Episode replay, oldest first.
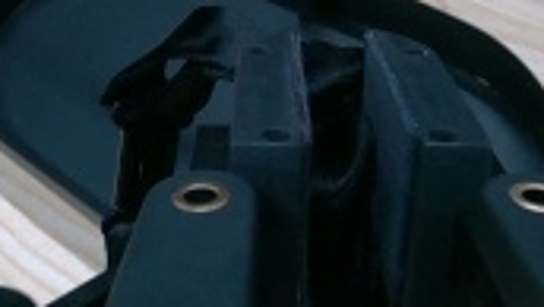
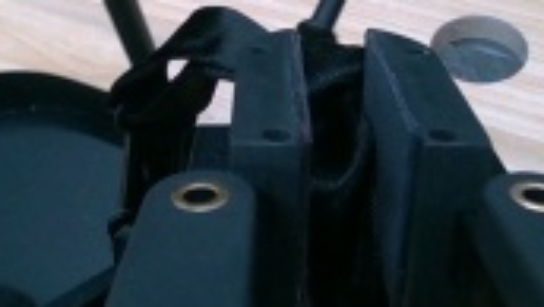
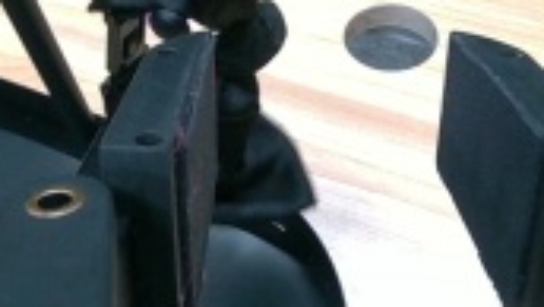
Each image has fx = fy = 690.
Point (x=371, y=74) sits 35.2 centimetres from the camera.
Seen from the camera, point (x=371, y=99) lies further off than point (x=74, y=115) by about 5.5 centimetres.
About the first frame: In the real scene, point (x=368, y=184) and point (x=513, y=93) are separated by 21.0 centimetres, point to point.
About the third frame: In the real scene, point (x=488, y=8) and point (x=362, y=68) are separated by 8.2 centimetres, point to point.
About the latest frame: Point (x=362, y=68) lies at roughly 35.5 centimetres from the camera.
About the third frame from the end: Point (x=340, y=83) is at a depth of 10.9 centimetres.
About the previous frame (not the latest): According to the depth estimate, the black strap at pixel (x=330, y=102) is 10.7 centimetres from the camera.
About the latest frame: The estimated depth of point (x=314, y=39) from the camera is 36.9 centimetres.
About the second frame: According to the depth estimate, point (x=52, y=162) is 35.1 centimetres from the camera.
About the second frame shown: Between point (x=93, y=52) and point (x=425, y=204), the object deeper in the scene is point (x=93, y=52).
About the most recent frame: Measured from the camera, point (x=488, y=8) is 37.1 centimetres away.
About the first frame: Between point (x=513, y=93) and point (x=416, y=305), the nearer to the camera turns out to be point (x=416, y=305).
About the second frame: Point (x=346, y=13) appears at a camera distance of 38.9 centimetres.
